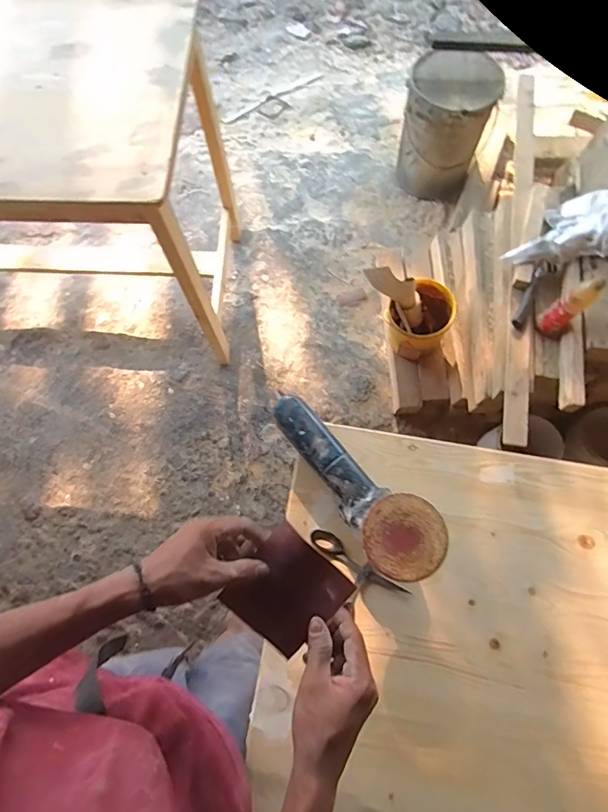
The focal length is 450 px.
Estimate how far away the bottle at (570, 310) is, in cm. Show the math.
Edges: (540, 334), (604, 278)
Physical span ~ 19.2 cm
Span in the image = sqrt((604 - 540)**2 + (334 - 278)**2) = 85 px
Depth = focal length * physical span / span in the image = 450 * 19.2 / 85 = 101.6 cm
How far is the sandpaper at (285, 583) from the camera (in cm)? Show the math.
Edges: (320, 553), (252, 629)
Physical span ~ 10.7 cm
Span in the image = sqrt((320 - 252)**2 + (629 - 553)**2) = 102 px
Depth = focal length * physical span / span in the image = 450 * 10.7 / 102 = 47.2 cm
